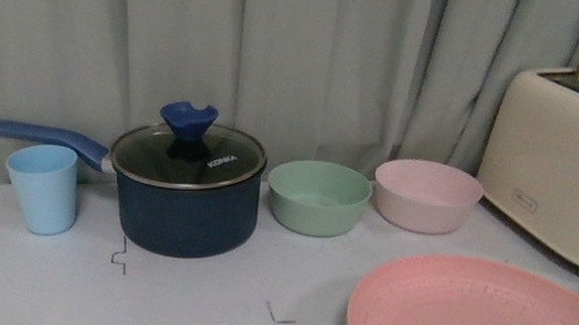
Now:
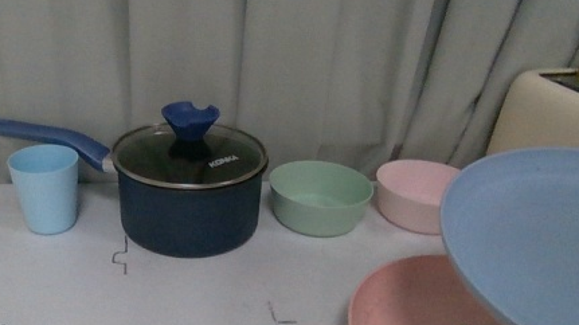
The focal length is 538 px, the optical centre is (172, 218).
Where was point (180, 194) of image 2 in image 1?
[179, 194]
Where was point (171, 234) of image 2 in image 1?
[170, 234]
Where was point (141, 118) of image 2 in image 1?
[140, 119]
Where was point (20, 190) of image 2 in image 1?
[19, 190]
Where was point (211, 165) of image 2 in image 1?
[210, 166]
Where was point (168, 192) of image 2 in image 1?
[167, 193]
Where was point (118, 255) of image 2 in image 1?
[117, 256]
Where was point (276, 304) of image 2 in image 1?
[274, 304]
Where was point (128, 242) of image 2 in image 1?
[127, 242]
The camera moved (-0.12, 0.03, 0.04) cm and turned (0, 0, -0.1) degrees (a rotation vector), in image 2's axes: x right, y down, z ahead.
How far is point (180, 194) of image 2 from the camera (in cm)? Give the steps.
Match in image 1: (179, 194)
Lens distortion: small
Without the rotation = (179, 194) rotated by (0, 0, 0.1) degrees = (179, 194)
Shift in x = 179 - 180 = -1 px, too small to triangulate
Depth ≈ 52.5 cm
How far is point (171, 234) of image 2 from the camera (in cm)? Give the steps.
Match in image 1: (170, 234)
Lens distortion: small
Without the rotation = (170, 234) rotated by (0, 0, 0.1) degrees = (170, 234)
Shift in x = 170 - 171 = -1 px, too small to triangulate
Depth ≈ 55.7 cm
